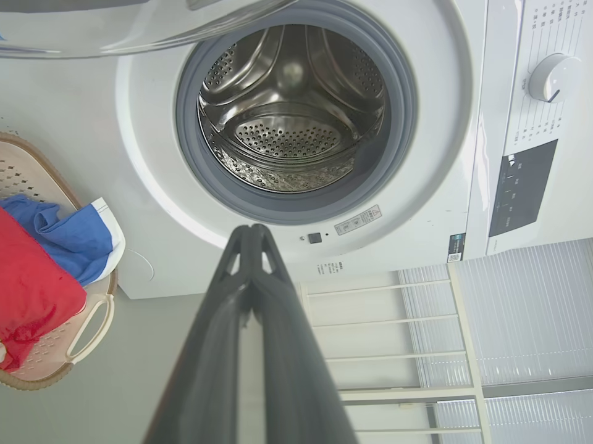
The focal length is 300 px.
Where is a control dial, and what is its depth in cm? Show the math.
Position in the image: (555, 76)
Edge pixels: (548, 102), (562, 54)
Size in pixels = sqrt((562 - 548)**2 + (102 - 54)**2) = 50 px
Real size ~ 5.7 cm
Depth = focal length * real size / size in pixels = 300 * 5.7 / 50 = 34.2 cm
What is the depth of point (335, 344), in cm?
194.6
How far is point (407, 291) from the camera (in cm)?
189.3
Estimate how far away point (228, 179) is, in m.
0.52
